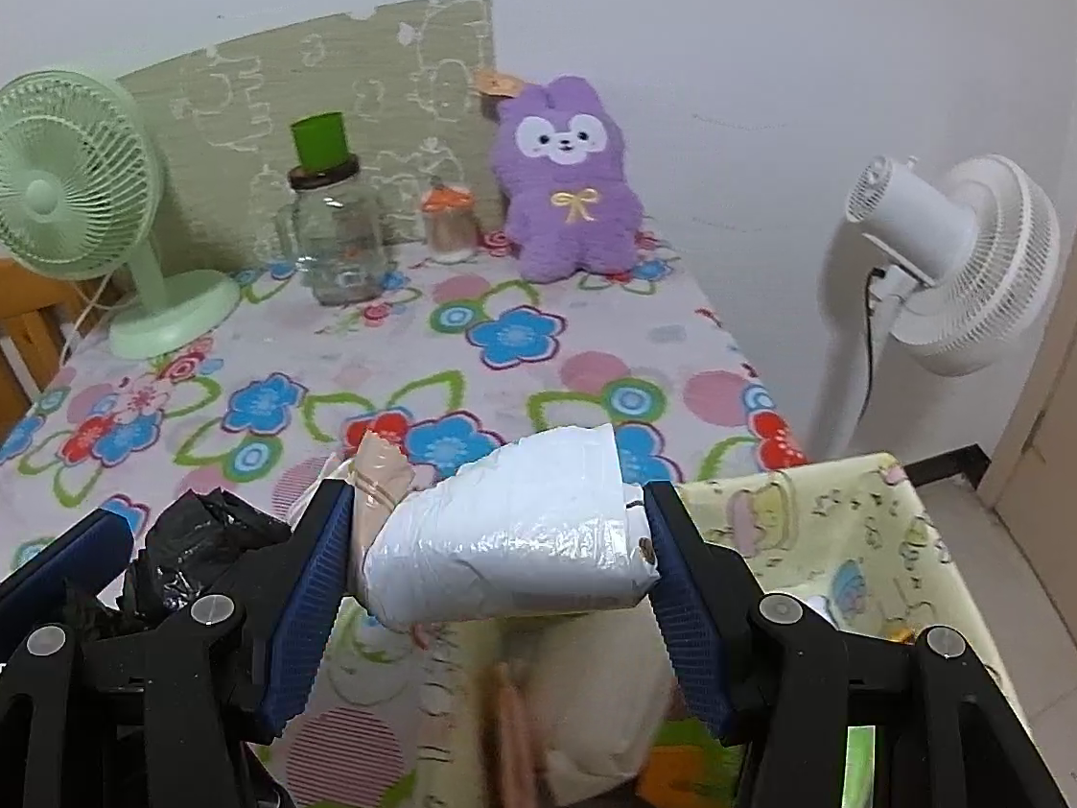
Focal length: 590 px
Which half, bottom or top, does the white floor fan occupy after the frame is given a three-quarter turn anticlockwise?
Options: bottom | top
bottom
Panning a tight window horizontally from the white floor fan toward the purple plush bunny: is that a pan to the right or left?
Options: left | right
left
